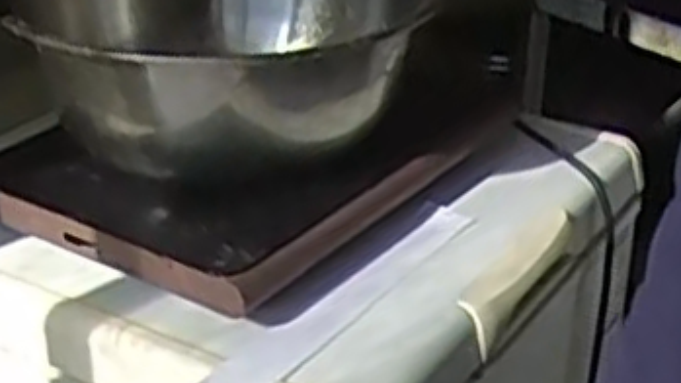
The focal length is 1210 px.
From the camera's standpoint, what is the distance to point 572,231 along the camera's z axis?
3.393 ft

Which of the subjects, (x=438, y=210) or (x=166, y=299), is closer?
(x=166, y=299)

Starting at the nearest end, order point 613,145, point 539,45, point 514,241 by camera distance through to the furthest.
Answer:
point 514,241, point 613,145, point 539,45

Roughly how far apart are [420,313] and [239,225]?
15.6 cm

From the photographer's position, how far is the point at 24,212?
35.48 inches

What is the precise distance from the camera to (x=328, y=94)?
2.973 ft

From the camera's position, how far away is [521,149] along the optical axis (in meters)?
1.107

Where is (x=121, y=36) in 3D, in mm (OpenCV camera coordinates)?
(-204, -145, 1126)

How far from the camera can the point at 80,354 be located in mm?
848

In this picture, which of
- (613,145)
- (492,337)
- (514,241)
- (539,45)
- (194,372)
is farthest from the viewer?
(539,45)

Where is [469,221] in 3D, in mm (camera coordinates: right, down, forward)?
(108, 25, 1025)

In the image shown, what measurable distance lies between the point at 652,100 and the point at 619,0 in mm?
164

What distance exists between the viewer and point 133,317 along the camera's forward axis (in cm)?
85.2

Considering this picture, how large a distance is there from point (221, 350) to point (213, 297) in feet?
0.122

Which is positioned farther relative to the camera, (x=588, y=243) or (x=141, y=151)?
(x=588, y=243)

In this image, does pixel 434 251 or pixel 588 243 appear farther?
pixel 588 243

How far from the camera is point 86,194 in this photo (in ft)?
3.051

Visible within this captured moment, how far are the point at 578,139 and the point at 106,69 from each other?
20.04 inches

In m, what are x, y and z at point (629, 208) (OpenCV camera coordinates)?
(0.277, 0.016, 1.177)

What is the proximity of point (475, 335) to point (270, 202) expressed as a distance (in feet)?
0.587

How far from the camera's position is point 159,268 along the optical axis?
845 mm

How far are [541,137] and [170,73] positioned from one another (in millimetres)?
417

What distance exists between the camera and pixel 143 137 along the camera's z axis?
2.958 feet
